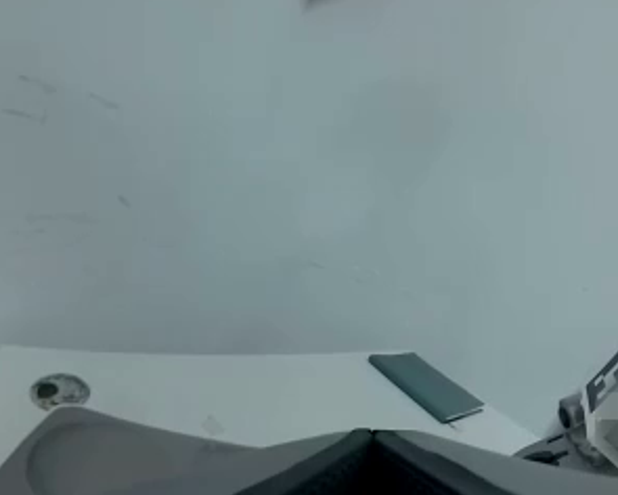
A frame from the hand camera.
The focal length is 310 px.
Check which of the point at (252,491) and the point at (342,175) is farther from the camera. The point at (342,175)
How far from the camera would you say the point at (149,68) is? 45.9 cm
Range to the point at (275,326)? 86.0 cm
